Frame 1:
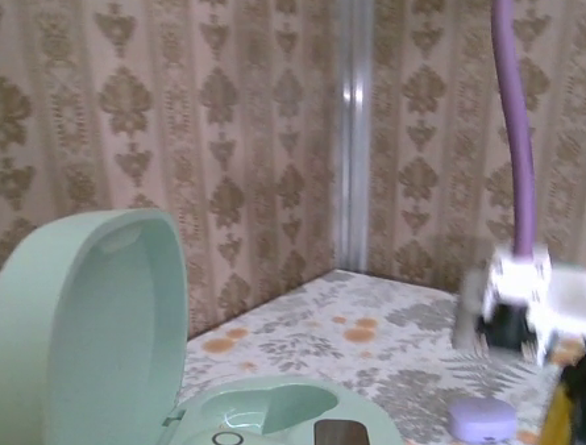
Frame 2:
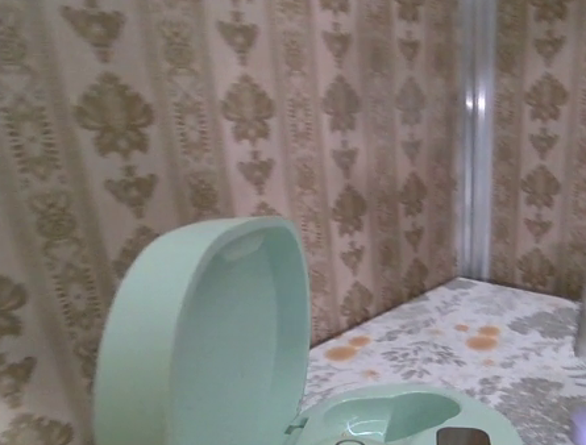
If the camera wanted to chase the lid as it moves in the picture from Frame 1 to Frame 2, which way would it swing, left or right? Right.
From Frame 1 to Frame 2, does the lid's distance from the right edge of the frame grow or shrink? Shrink.
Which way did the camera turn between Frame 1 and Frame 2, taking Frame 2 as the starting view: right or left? Right.
